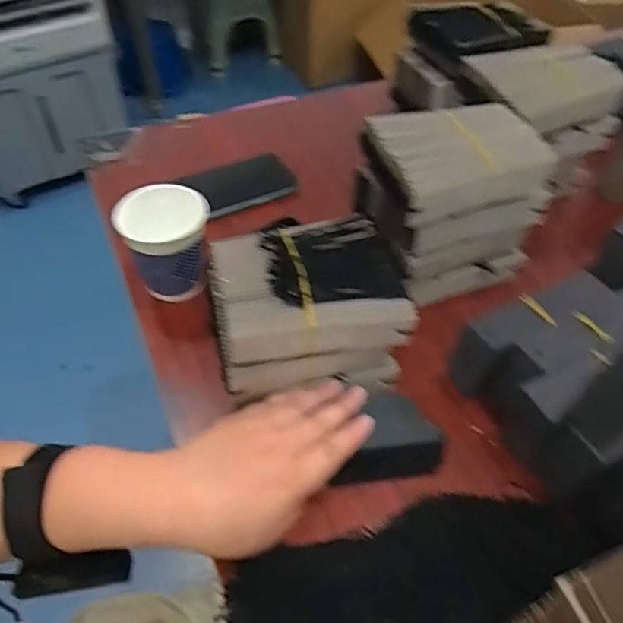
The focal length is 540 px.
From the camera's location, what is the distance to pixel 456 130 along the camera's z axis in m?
0.447

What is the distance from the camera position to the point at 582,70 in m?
0.524

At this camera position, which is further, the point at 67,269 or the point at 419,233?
the point at 67,269

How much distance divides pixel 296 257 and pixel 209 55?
2137 millimetres

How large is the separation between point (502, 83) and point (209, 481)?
0.462 meters

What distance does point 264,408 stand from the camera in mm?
380

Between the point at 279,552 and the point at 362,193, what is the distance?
306mm

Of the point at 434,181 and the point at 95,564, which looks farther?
the point at 434,181

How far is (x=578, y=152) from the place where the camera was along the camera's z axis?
1.862 feet

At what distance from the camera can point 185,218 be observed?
0.456 m

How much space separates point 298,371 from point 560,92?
0.374 metres

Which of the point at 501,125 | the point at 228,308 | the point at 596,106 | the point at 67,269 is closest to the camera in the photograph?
the point at 228,308

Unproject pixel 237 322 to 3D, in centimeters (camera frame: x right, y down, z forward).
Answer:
(-5.0, 0.7, 36.4)

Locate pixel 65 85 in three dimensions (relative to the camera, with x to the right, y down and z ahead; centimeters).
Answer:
(-69.4, -63.8, 153.1)

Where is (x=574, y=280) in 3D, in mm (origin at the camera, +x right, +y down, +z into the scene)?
(208, -24, 429)

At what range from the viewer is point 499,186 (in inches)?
16.96

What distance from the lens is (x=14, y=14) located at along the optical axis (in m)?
1.365

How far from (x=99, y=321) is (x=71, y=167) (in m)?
0.501

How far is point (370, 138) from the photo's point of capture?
452 mm

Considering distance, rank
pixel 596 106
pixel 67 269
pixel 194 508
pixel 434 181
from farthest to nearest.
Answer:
pixel 67 269 > pixel 596 106 > pixel 434 181 > pixel 194 508

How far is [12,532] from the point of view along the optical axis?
12.45 inches

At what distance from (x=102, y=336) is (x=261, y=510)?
1.525 meters

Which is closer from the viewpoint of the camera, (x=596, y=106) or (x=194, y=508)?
(x=194, y=508)
